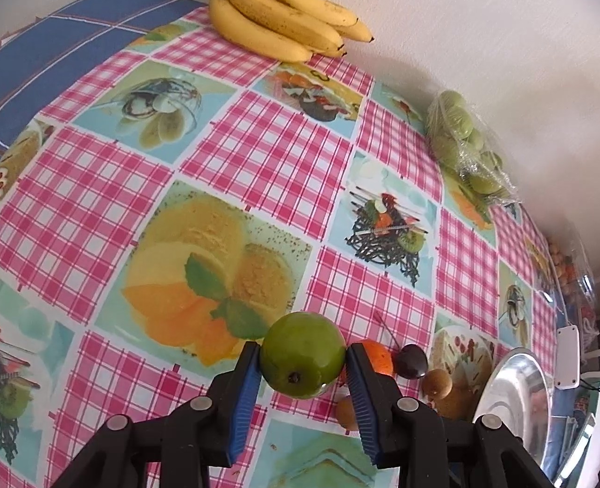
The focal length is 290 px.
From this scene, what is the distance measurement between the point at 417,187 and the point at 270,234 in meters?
0.185

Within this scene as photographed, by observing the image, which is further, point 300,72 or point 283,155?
point 300,72

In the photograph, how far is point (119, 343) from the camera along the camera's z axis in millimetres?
136

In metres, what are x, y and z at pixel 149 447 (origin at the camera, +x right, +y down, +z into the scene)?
(-0.042, 0.054, 0.055)

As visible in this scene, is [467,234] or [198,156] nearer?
[198,156]

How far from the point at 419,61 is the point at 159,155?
1.274 feet

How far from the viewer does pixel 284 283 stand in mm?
194

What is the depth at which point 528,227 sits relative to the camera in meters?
0.433

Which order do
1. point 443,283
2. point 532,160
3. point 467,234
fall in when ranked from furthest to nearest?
point 532,160, point 467,234, point 443,283

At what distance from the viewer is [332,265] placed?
0.705 feet

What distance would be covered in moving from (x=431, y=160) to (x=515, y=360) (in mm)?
273

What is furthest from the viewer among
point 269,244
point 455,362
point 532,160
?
point 532,160

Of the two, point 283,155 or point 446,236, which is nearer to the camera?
point 283,155

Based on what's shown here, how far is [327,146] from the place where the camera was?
0.869 feet

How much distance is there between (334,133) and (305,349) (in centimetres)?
23.5

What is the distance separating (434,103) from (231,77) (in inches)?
10.82

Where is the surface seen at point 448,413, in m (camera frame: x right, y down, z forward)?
(0.137, 0.151, 0.203)

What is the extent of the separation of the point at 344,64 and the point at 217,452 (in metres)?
0.457

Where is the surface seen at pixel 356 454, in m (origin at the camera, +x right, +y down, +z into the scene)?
(0.041, 0.148, 0.160)

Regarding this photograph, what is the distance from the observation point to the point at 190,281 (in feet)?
0.558

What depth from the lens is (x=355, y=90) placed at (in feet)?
1.126

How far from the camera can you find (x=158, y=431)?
61 mm

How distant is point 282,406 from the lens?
159mm
